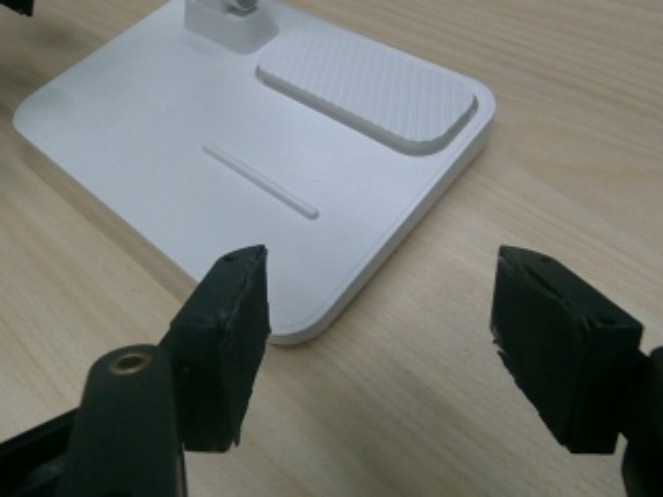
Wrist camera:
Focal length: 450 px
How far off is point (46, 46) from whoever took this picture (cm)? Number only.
24.2
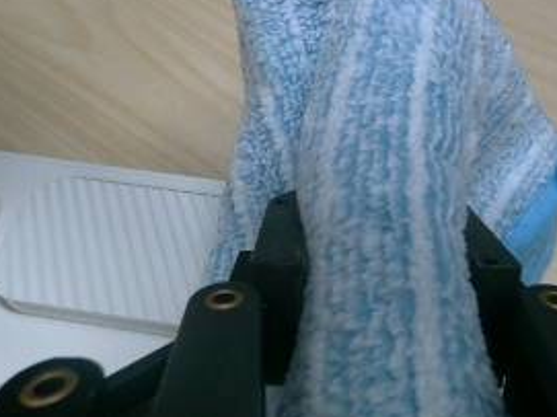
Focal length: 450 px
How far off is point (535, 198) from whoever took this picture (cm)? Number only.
9.7
